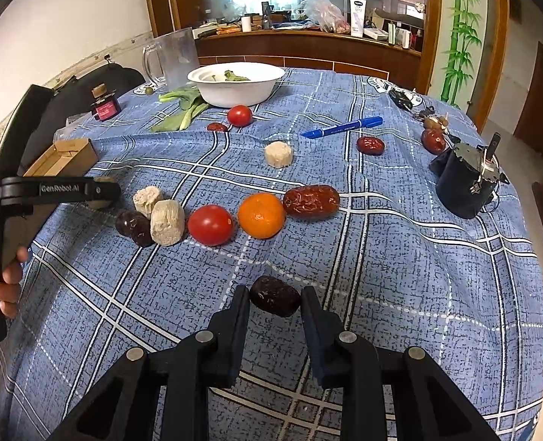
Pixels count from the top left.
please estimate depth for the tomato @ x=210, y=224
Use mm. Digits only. 154
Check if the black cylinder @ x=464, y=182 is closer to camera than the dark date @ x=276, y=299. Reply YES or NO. NO
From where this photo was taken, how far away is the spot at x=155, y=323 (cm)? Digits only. 13.0
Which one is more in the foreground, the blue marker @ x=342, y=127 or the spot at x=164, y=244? spot at x=164, y=244
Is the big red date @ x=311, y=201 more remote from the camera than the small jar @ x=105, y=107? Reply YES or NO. NO
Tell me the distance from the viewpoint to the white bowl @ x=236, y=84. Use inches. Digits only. 10.7
